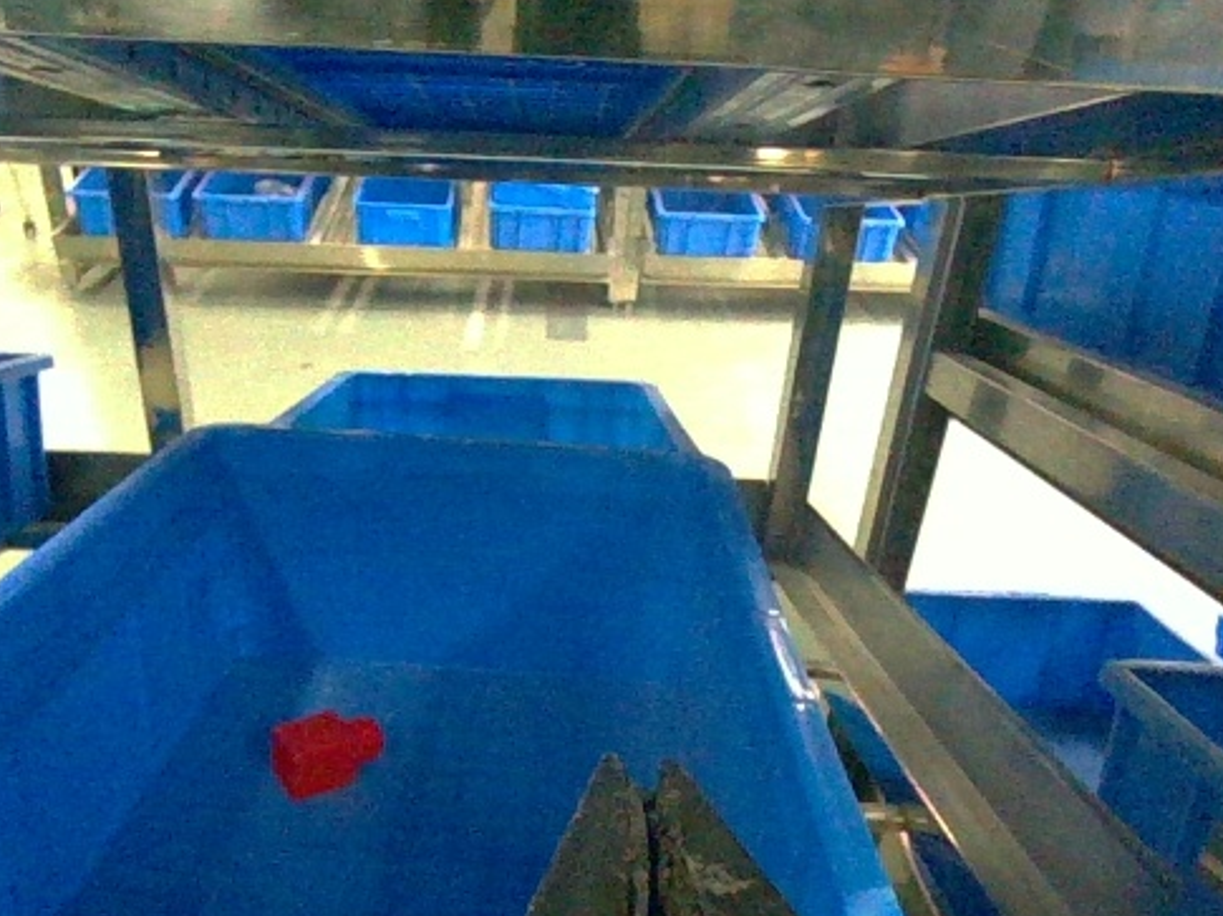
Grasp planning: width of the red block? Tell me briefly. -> Close to 4.4 cm.
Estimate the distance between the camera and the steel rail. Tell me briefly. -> The depth is 81.9 cm.
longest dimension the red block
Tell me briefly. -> It's about 6.5 cm long.
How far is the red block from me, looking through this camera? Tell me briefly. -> It's about 56.1 cm away.
